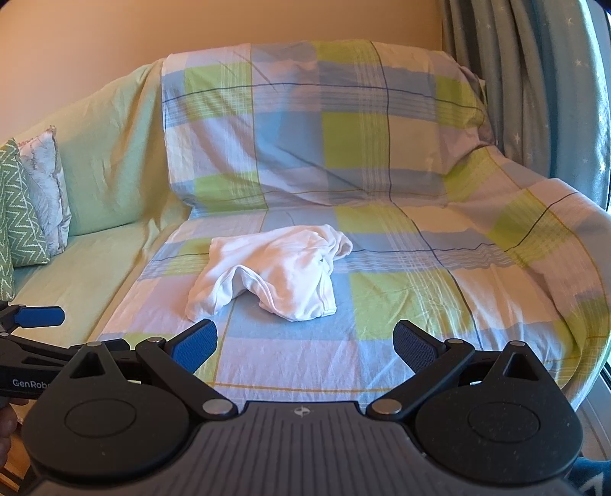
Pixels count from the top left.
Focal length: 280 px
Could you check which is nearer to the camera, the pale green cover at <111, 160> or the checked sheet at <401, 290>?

The checked sheet.

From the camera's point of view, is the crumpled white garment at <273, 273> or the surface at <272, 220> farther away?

The surface at <272, 220>.

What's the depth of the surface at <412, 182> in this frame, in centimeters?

71.9 cm.

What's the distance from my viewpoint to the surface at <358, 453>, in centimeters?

4.3 cm.

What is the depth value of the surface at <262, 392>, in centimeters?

29.9 cm.

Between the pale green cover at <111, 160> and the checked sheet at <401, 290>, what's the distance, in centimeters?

80.4 cm.

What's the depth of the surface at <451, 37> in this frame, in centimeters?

68.3 cm.

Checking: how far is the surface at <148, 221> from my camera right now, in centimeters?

75.9 cm.

